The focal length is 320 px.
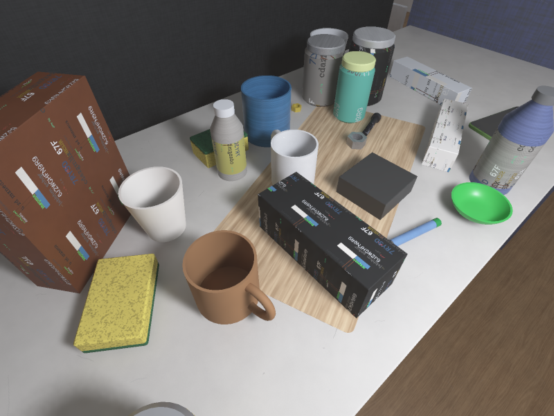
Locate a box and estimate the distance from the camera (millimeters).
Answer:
(446,136), 567 millimeters

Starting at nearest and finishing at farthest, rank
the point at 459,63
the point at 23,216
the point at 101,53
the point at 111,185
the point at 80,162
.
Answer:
1. the point at 23,216
2. the point at 80,162
3. the point at 111,185
4. the point at 101,53
5. the point at 459,63

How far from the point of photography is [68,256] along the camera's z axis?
37.9cm

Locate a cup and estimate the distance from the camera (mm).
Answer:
[154, 193], 468 mm

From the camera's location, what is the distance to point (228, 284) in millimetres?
411

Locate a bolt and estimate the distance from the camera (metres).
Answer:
(372,123), 0.642 metres

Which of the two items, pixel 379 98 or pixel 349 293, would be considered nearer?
pixel 349 293

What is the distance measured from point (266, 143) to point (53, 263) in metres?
0.39

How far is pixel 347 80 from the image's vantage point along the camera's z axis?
0.60 metres

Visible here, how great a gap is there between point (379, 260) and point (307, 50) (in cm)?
48.0

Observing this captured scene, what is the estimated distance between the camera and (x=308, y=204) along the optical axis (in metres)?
0.41

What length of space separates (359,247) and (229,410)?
0.714ft

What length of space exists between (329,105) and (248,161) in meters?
0.26

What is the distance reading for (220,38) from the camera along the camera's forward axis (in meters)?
0.75

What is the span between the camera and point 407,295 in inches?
15.95

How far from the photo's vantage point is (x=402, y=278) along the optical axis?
0.42 m

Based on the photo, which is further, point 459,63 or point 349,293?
point 459,63

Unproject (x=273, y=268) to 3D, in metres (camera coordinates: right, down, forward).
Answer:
(-0.005, 0.081, 0.431)

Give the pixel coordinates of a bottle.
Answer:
(228, 141)

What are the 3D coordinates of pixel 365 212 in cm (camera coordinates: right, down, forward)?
(13.9, 0.7, 50.0)

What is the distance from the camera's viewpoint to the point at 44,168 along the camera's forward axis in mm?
330
